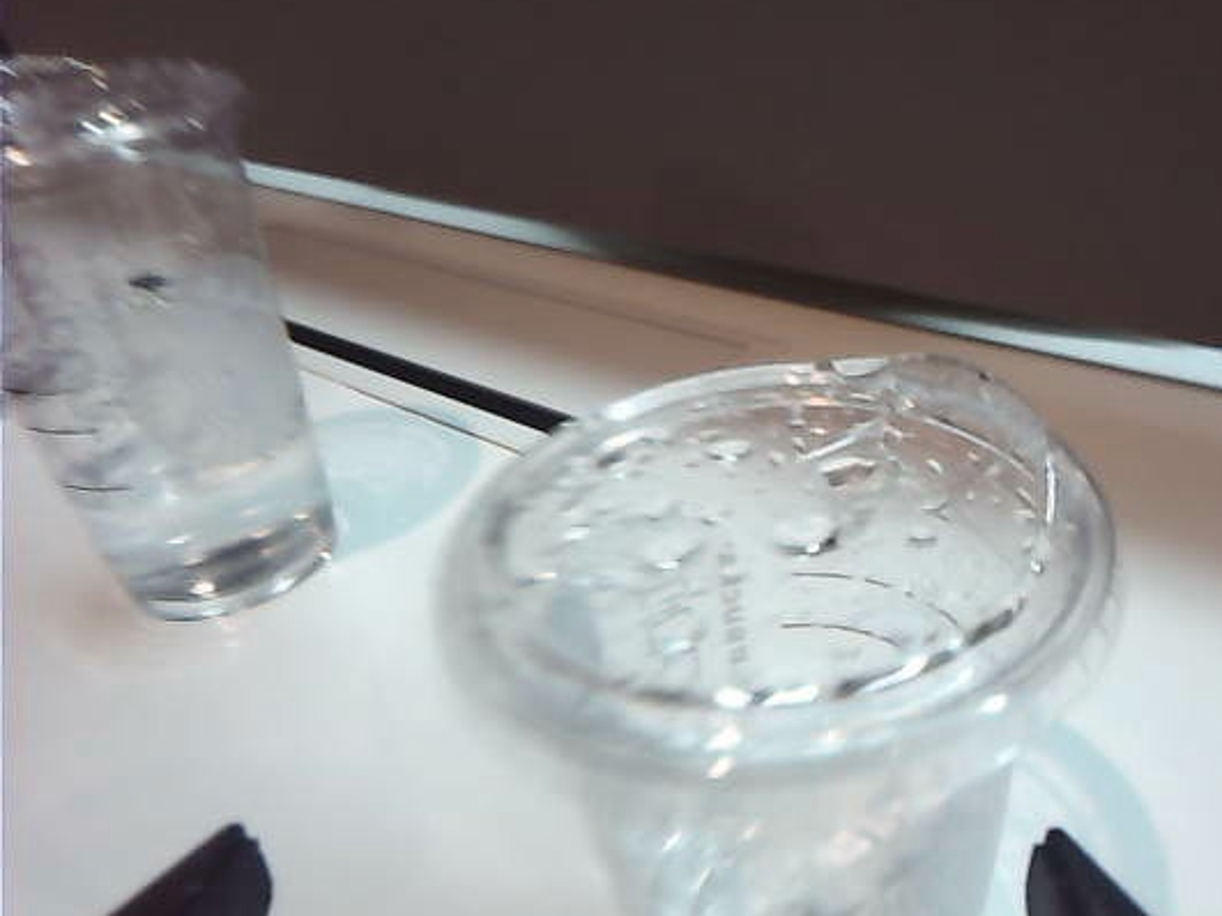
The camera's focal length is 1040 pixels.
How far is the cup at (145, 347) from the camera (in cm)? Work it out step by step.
True size ~ 16.6 cm
Endpoints: (84, 62), (204, 616)
Size in the image = sqrt((204 - 84)**2 + (616 - 62)**2) = 567 px
Distance = focal length * true size / size in the image = 1040 * 16.6 / 567 = 30.4 cm
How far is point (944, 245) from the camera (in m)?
0.405
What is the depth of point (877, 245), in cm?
42.4
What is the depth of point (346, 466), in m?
0.397
